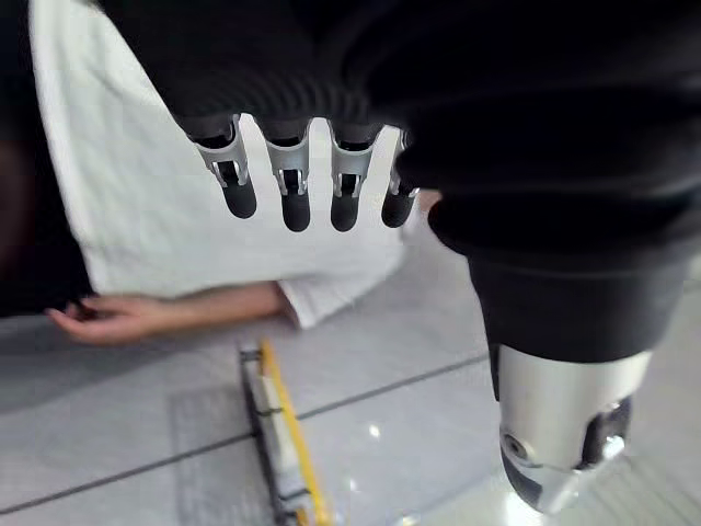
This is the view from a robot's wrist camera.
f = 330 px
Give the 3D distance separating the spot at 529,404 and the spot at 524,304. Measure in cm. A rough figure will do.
I'd say 8 cm.
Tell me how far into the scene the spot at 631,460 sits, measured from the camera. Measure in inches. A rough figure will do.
I'd estimate 23 in.
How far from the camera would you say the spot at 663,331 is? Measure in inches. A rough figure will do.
I'd estimate 3 in.
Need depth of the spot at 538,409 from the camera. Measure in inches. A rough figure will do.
It's roughly 5 in from the lens.
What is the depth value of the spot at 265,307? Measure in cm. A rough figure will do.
65 cm from the camera.
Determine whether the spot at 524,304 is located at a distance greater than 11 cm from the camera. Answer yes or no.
No.
